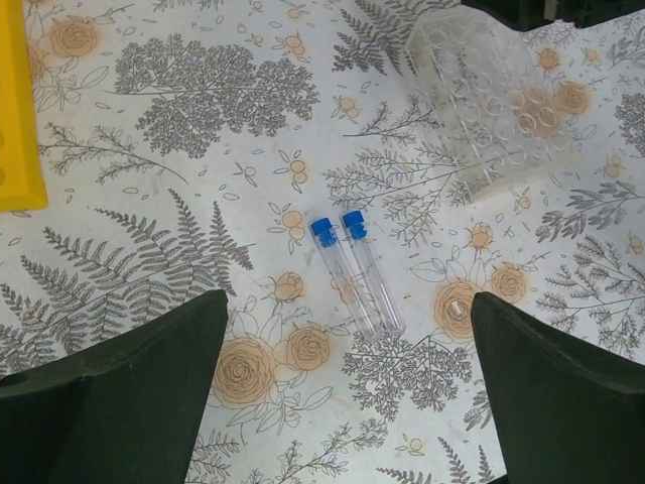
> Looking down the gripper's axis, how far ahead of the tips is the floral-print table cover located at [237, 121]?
168 millimeters
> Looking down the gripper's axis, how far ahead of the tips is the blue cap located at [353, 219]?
112 millimeters
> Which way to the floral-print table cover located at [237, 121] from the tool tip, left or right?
Left
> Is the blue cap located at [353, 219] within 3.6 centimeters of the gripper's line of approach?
No
